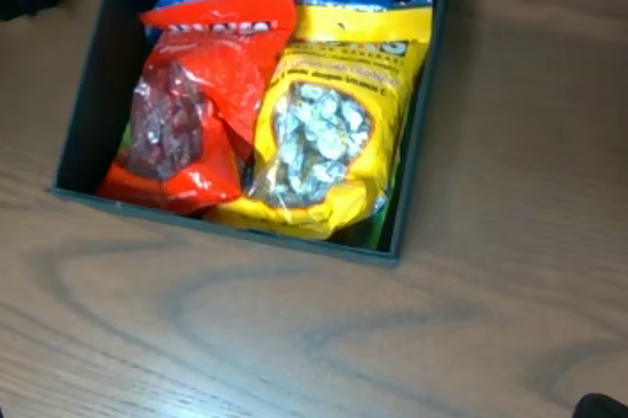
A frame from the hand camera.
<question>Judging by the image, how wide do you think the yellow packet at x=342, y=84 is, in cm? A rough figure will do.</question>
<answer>8cm</answer>
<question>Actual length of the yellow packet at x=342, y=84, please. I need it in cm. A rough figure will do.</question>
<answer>14cm</answer>
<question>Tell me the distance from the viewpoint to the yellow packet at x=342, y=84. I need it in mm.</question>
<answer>320mm</answer>
